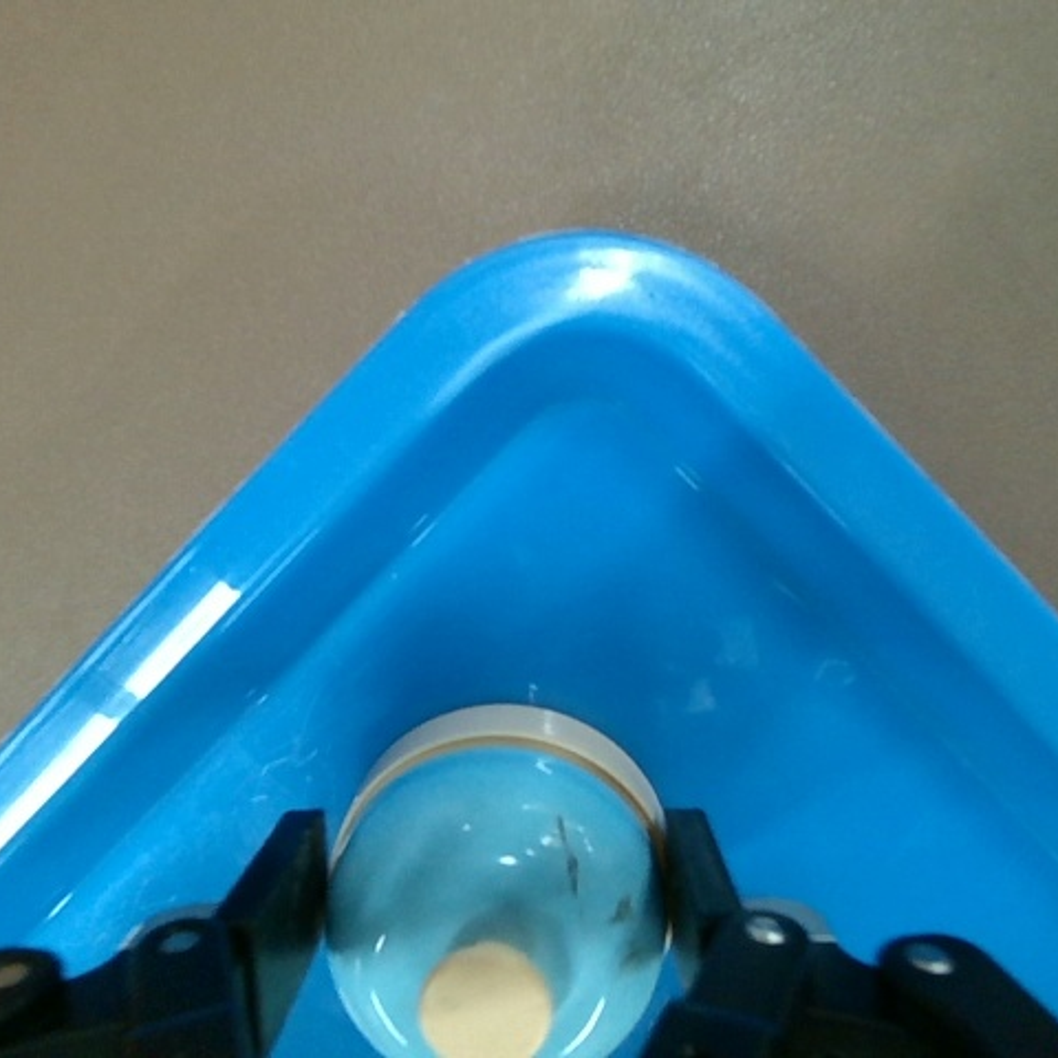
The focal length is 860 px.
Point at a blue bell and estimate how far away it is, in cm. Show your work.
Position in the image: (501, 805)
Edge pixels: (329, 880), (662, 880)
Size in pixels = 662 - 329 = 333 px
Real size ≈ 5.4 cm
Distance = focal length * real size / size in pixels = 860 * 5.4 / 333 = 13.9 cm
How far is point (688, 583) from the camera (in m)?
0.16
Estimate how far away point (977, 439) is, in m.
0.16
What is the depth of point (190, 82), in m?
0.15
